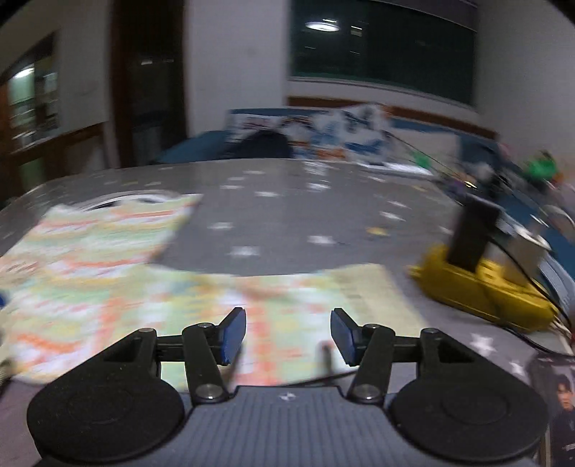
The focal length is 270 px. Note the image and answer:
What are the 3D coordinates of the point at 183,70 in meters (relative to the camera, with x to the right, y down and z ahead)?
(-0.824, -1.428, 1.655)

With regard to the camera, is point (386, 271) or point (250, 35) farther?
point (250, 35)

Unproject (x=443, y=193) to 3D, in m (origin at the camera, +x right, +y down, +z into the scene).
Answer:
(0.312, -0.114, 0.460)

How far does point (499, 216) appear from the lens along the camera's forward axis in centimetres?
16.4

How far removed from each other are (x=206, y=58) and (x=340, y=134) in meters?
1.210

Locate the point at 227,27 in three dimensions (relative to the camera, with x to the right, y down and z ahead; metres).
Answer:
(-0.449, -1.686, 1.462)

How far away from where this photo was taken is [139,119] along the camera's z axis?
2.527 metres

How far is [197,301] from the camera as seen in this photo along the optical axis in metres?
0.209

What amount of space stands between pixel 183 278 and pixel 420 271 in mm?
220

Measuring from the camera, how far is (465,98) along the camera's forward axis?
2111mm

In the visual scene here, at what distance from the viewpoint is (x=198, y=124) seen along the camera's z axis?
191.2 cm

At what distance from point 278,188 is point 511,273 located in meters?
0.361

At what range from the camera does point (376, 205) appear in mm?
386

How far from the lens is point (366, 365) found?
69 millimetres

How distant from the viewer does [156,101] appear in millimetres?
2978

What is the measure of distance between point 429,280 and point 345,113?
1.719 metres

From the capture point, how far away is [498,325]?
183mm

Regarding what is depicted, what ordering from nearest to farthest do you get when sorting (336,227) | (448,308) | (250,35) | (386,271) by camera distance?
(448,308), (386,271), (336,227), (250,35)

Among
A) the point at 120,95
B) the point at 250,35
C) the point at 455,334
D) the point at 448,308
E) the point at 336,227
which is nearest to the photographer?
the point at 455,334

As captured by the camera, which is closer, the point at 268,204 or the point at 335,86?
the point at 268,204

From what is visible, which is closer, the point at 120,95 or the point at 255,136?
the point at 255,136

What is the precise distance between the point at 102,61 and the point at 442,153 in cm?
301.4

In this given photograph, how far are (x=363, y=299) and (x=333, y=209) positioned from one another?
184mm
